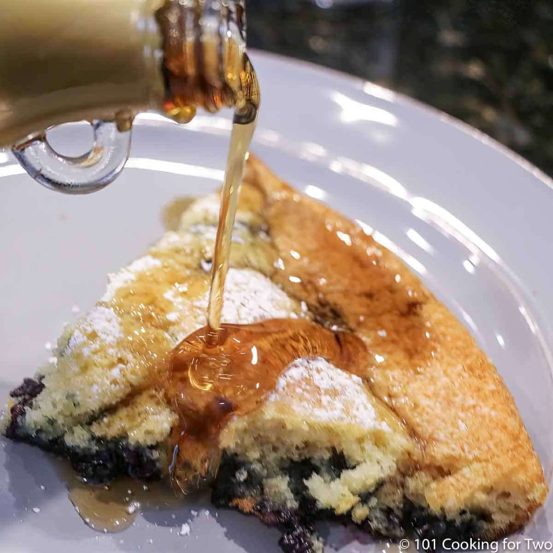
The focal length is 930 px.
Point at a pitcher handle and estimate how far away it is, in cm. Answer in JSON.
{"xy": [78, 166], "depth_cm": 22.5}
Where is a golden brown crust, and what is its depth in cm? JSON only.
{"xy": [407, 354], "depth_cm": 26.6}
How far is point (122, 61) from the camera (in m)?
0.189
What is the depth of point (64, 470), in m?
0.251
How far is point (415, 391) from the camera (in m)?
0.258
